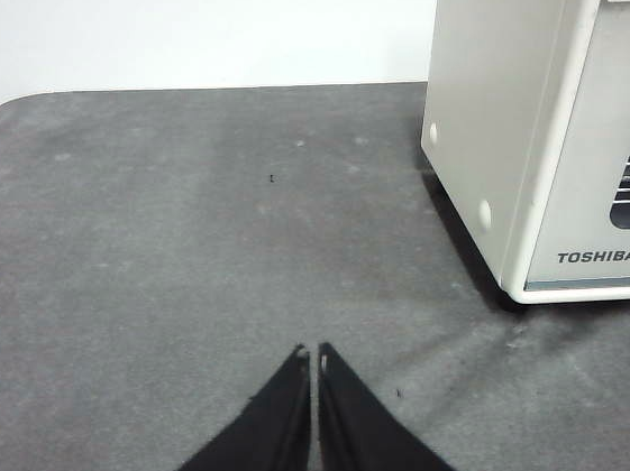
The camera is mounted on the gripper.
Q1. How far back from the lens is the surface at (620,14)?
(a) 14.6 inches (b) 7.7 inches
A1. (b)

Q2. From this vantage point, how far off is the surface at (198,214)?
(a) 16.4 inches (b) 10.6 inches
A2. (a)

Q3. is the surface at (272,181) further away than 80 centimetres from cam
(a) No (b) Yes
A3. (a)

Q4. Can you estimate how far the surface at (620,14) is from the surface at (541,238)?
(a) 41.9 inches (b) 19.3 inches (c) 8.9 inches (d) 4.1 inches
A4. (d)

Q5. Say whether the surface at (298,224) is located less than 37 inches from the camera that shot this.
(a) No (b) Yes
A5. (b)

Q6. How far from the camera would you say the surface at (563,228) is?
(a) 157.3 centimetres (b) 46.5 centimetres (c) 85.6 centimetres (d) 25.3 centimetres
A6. (d)

